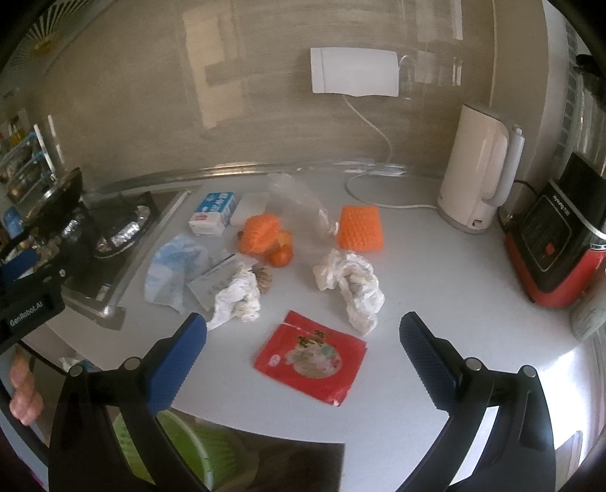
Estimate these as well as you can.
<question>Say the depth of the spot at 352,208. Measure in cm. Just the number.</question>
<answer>35.8</answer>
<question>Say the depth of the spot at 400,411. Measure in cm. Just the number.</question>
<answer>20.9</answer>
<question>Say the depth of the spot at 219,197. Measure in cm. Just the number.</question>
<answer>48.2</answer>
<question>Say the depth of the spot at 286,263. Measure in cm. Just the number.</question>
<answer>37.6</answer>
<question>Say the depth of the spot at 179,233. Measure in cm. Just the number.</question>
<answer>47.1</answer>
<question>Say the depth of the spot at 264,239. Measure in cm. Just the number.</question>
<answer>36.7</answer>
